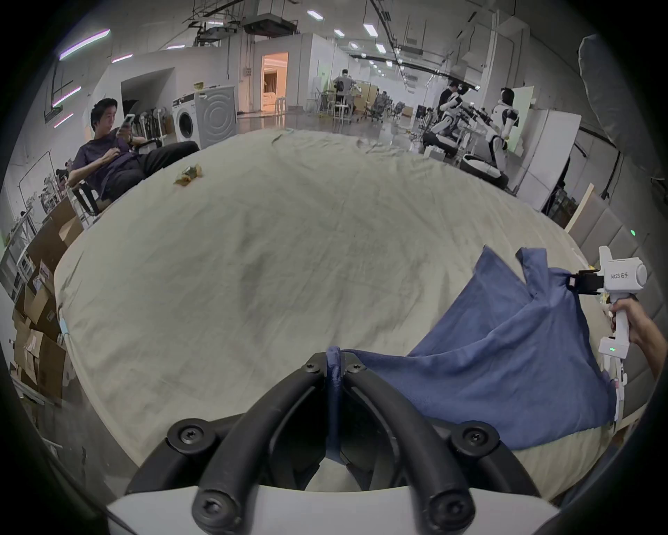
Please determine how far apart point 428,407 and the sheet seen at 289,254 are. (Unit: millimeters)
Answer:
Roughly 236 millimeters in a straight line.
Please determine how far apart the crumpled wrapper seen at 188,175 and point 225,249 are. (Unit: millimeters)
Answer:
Roughly 341 millimeters in a straight line.
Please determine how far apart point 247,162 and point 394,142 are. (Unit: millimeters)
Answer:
Roughly 3659 millimeters in a straight line.
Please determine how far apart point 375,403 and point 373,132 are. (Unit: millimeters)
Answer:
Roughly 4666 millimeters in a straight line.
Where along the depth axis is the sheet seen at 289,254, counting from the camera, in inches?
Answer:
The depth is 10.1 inches.
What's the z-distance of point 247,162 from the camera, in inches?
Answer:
Maybe 18.8 inches.
